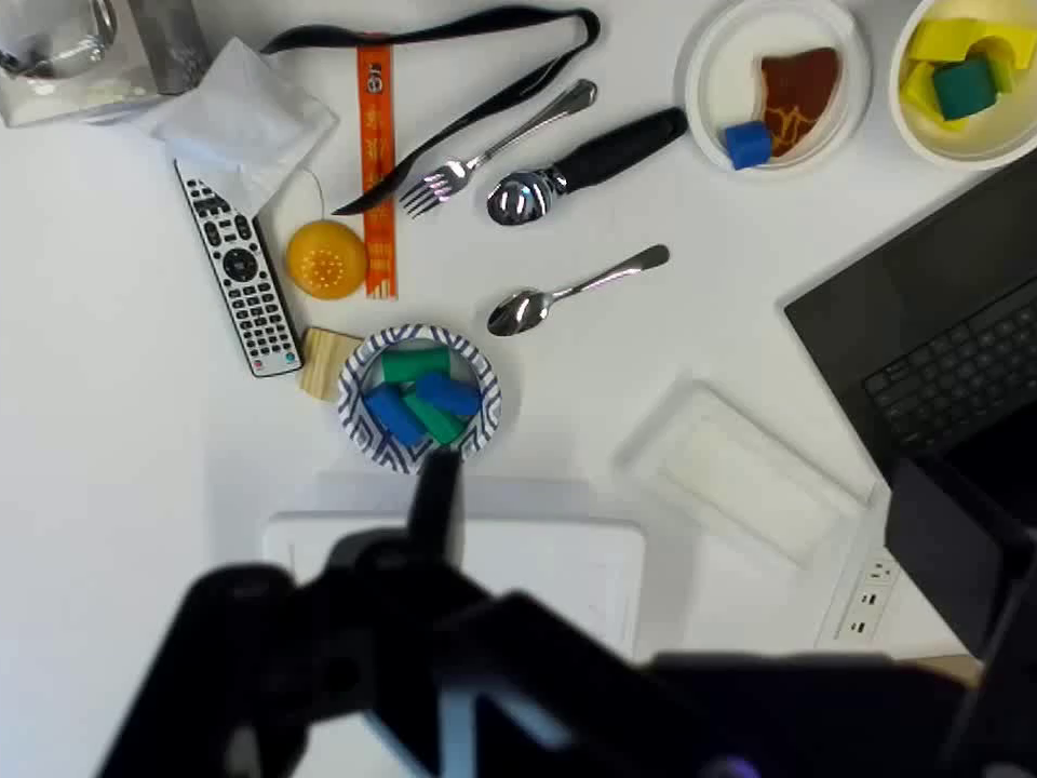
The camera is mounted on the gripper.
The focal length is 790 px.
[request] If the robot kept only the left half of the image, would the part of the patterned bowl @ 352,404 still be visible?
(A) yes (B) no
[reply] A
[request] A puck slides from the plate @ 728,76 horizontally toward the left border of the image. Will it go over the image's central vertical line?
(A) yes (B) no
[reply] A
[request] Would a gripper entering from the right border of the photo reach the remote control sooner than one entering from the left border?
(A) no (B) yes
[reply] A
